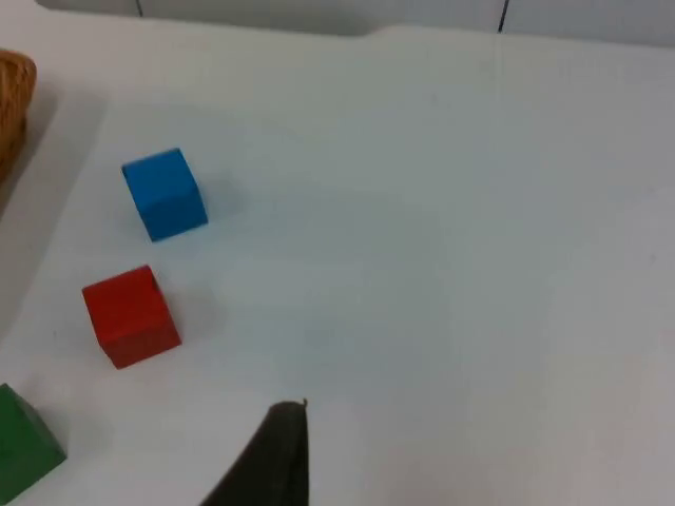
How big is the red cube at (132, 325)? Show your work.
True size ≈ 6.4 cm
Opposite edges: (113, 277), (146, 357)
Size in the image = sqrt((146 - 113)^2 + (357 - 277)^2) = 87 px
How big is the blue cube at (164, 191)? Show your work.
True size ≈ 6.6 cm
Opposite edges: (150, 156), (181, 232)
Size in the image = sqrt((181 - 150)^2 + (232 - 156)^2) = 82 px
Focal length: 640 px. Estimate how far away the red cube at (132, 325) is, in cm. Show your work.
Distance from the camera = focal length * true size / size in the image = 640 * 6.4 / 87 = 47.1 cm
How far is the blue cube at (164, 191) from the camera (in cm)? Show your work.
Distance from the camera = focal length * true size / size in the image = 640 * 6.6 / 82 = 51.5 cm
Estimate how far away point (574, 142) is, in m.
0.61
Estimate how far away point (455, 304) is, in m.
0.51
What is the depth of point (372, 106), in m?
0.63
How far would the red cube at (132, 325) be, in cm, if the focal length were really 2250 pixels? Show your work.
Distance from the camera = focal length * true size / size in the image = 2250 * 6.4 / 87 = 165.5 cm
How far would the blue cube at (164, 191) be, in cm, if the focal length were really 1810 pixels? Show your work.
Distance from the camera = focal length * true size / size in the image = 1810 * 6.6 / 82 = 145.7 cm
